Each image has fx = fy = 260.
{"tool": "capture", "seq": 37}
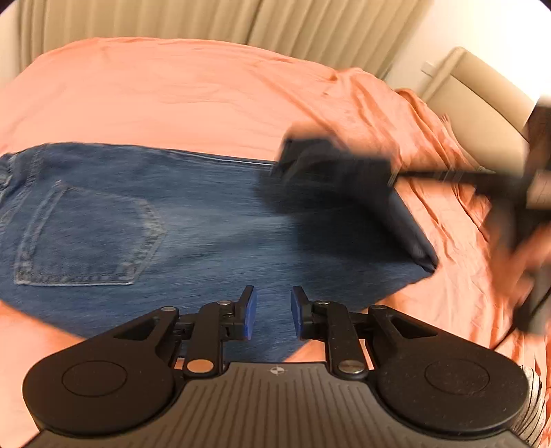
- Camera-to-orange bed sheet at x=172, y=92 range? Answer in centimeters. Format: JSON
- {"estimate_cm": 43.8}
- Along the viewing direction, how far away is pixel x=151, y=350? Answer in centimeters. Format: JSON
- {"estimate_cm": 6.3}
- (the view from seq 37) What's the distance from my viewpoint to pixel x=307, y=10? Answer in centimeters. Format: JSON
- {"estimate_cm": 111.7}
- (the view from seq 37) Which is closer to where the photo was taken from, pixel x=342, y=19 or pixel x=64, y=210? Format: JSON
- {"estimate": "pixel x=64, y=210"}
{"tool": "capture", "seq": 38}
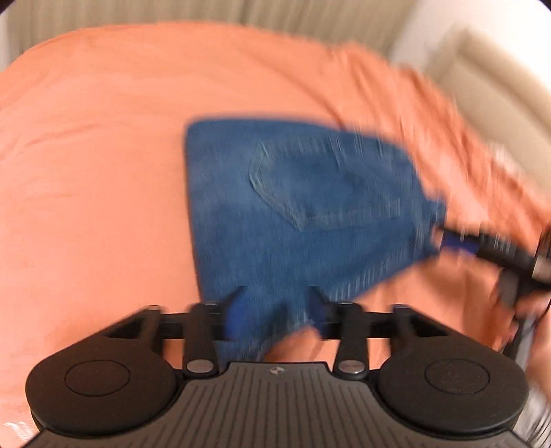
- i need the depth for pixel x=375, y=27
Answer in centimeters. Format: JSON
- {"estimate_cm": 132.6}
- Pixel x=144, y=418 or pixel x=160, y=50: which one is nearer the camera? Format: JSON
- {"estimate": "pixel x=144, y=418"}
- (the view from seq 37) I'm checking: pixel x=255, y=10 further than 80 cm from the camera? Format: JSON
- {"estimate": true}
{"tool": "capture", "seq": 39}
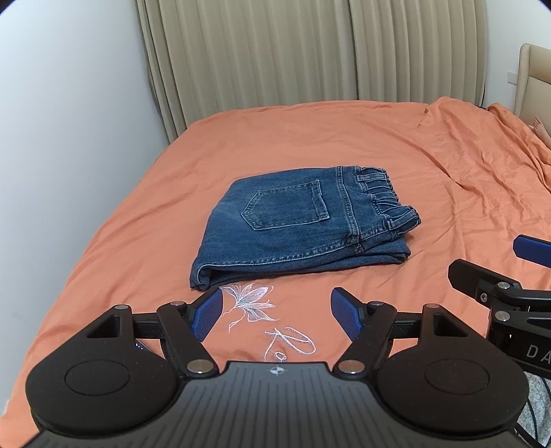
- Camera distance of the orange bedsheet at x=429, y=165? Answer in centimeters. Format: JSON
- {"estimate_cm": 57.7}
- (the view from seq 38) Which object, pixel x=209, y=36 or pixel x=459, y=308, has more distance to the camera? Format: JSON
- {"estimate": "pixel x=209, y=36"}
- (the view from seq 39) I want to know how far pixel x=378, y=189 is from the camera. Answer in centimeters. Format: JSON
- {"estimate_cm": 42.1}
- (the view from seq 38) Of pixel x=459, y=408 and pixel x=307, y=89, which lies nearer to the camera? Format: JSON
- {"estimate": "pixel x=459, y=408"}
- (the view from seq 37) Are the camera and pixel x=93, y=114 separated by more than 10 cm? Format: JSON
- {"estimate": true}
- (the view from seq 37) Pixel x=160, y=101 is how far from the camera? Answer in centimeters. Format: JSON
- {"estimate_cm": 40.7}
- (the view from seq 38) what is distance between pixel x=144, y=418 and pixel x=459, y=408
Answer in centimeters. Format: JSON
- {"estimate_cm": 6.9}
